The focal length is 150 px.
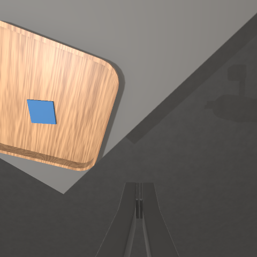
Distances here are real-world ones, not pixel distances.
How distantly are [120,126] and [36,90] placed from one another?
7.18 inches

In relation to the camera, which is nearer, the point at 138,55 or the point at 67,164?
the point at 138,55

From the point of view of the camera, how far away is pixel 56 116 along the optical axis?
1.090 ft

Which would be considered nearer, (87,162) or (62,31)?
(62,31)

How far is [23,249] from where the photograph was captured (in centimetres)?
174.5

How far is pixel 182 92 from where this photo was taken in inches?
40.05

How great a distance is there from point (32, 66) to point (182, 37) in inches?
11.19

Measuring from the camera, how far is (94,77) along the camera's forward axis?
298 mm

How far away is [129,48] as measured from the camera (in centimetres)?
27.9

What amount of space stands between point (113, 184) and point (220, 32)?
4.314 feet

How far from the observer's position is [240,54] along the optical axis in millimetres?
918

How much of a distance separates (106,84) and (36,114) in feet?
0.53

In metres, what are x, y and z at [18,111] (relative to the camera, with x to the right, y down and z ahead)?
(-0.230, -0.035, 0.327)

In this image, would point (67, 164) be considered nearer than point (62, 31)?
No

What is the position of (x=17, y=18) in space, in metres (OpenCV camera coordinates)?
(-0.187, -0.185, 0.263)

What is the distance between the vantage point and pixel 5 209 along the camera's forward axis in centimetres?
147.3

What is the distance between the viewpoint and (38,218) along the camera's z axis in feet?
5.02
